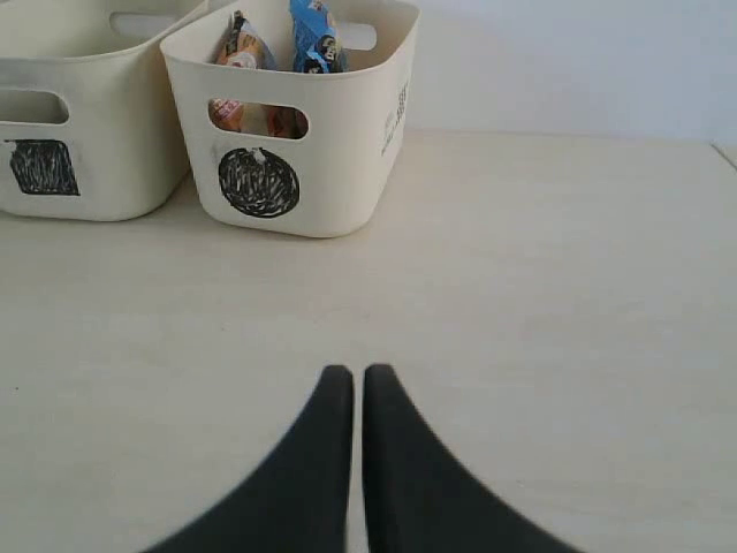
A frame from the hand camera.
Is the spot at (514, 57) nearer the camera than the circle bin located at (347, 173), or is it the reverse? the circle bin located at (347, 173)
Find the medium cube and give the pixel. no medium cube in view
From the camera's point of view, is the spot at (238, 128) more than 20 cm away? yes
